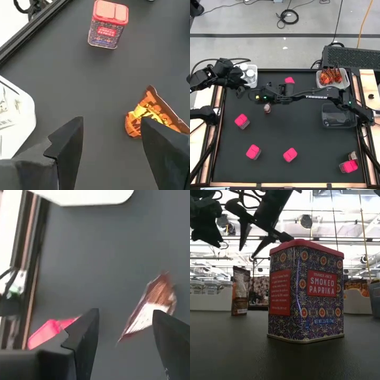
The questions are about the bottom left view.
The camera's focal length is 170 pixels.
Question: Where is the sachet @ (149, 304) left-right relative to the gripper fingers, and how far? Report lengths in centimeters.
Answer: right by 2.4 centimeters

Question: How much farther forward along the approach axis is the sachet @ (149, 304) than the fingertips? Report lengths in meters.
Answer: about 0.043 meters

